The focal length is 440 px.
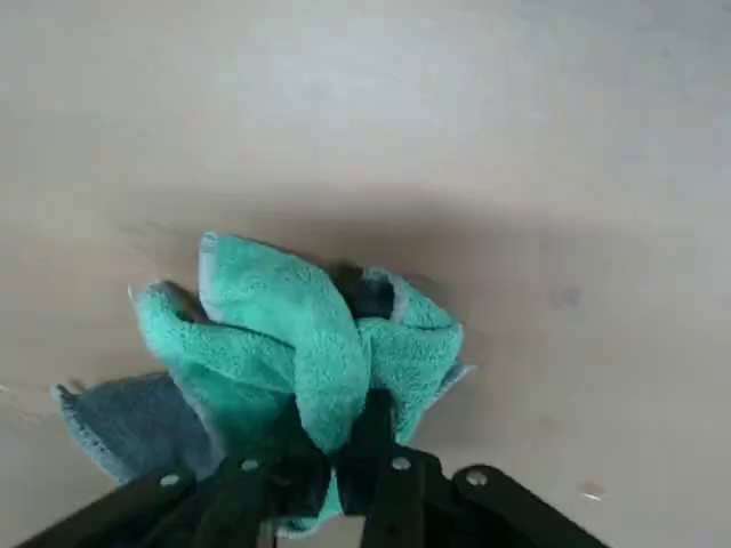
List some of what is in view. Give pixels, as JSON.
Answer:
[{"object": "small wrinkly teal-green cloth", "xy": [303, 355]}]

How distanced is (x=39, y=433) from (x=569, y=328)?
227 mm

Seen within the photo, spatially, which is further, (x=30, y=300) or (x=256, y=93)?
(x=30, y=300)

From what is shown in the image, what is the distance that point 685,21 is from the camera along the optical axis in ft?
0.467

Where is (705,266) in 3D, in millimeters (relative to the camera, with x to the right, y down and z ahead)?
(125, -5, 163)

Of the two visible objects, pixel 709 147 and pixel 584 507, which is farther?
pixel 584 507

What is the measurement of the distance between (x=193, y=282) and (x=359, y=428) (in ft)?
0.298

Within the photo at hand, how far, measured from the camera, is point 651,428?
18.1cm

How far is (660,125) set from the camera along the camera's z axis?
0.494ft

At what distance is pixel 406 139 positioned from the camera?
0.507ft

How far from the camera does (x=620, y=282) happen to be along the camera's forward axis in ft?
0.543

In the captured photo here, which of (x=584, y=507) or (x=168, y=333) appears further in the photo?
(x=584, y=507)

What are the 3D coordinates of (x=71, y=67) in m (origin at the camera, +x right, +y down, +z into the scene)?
(-0.103, -0.073, 0.152)

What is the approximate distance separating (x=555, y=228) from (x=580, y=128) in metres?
0.035

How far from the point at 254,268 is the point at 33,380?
0.117 metres

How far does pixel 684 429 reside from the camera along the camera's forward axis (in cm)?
18.1

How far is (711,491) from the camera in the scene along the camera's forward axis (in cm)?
18.8

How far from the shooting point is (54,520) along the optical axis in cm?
20.3
